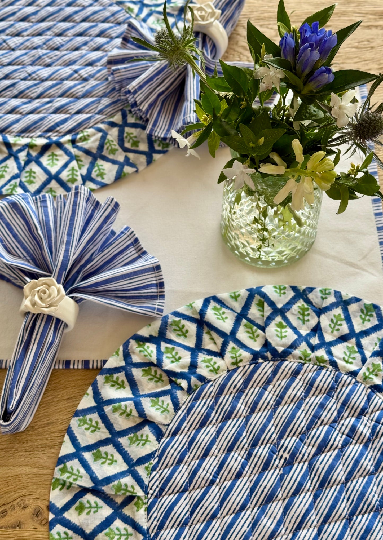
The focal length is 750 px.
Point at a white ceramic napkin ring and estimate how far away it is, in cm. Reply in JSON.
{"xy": [49, 301], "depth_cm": 68.6}
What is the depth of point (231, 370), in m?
0.699
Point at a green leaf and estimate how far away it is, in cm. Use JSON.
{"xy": [347, 81], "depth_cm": 52.0}
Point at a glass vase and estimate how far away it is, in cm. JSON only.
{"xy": [266, 224], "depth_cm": 70.4}
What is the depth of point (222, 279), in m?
0.757
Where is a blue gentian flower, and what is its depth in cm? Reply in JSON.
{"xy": [317, 39], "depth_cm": 49.4}
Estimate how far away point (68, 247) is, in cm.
72.4
